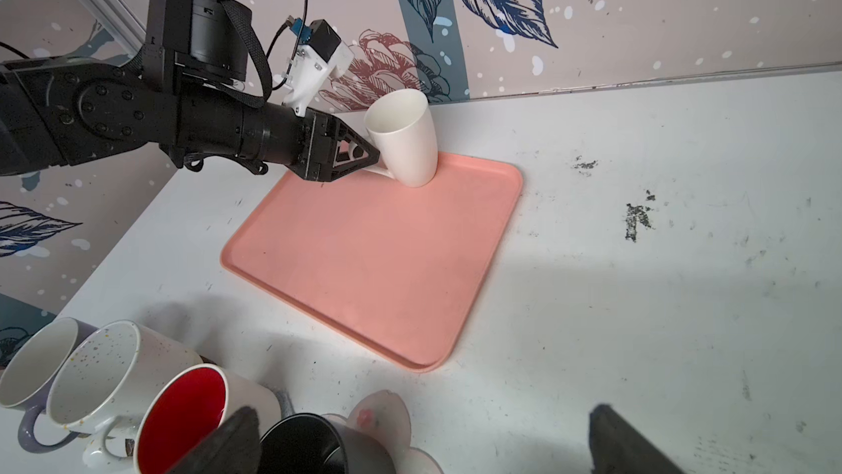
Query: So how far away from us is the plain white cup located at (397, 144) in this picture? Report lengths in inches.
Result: The plain white cup located at (397, 144) sits about 15.7in away.
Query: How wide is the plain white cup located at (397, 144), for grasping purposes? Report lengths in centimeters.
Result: Best guess: 8.1cm.
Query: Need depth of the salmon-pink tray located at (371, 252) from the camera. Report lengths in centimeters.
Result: 43.1cm, roughly.
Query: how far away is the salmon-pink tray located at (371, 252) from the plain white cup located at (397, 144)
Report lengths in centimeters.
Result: Best guess: 13.1cm.
